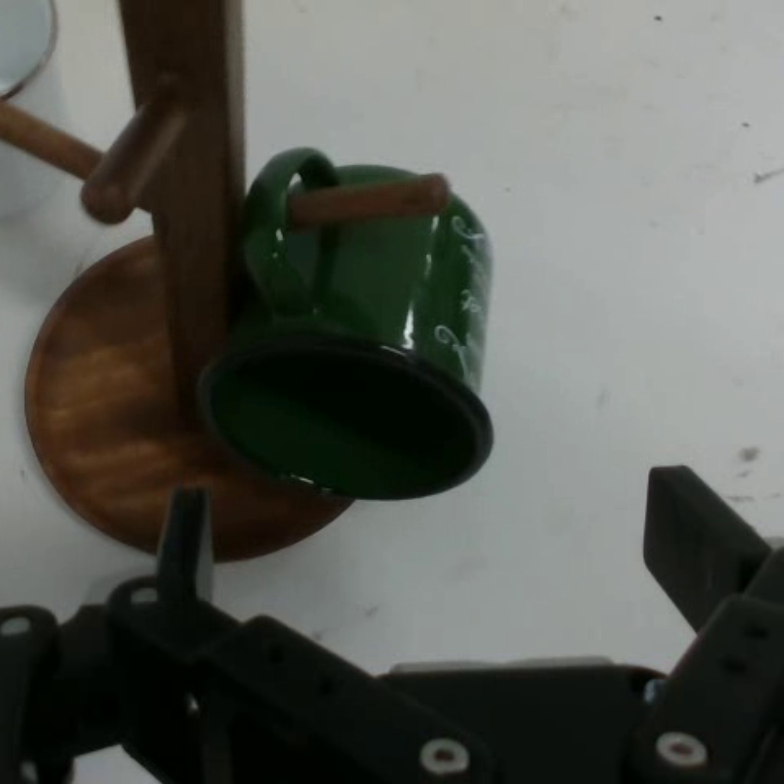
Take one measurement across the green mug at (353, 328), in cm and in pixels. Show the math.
Real size: about 7.0 cm
Edges: (249, 301), (481, 362)
Size in pixels = sqrt((481 - 249)^2 + (362 - 301)^2) = 240 px
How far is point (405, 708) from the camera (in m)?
0.100
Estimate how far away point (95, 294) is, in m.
0.389
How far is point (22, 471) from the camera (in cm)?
38.0
